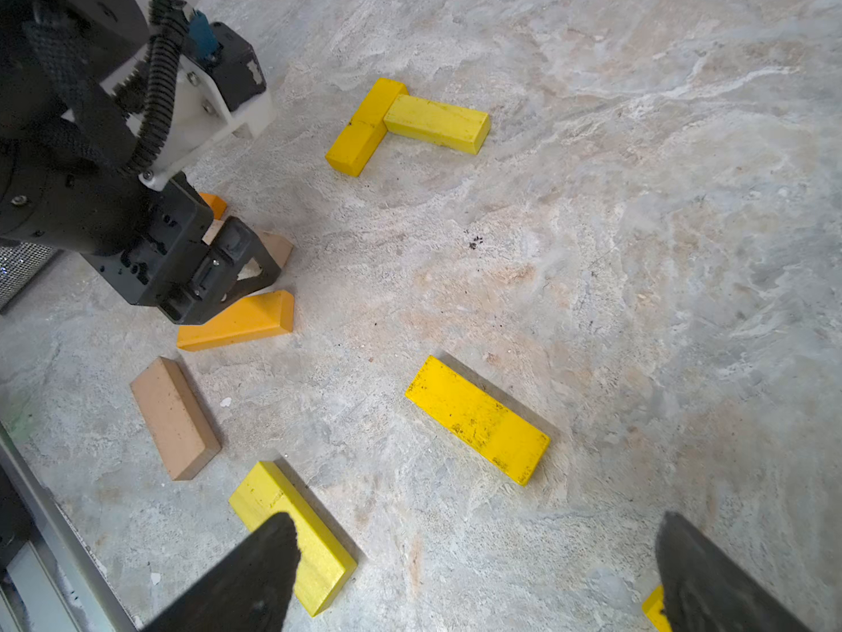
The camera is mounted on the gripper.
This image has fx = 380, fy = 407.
How far ahead along the tool axis is the yellow block at <477, 419> from the TCP (cm)?
12.0
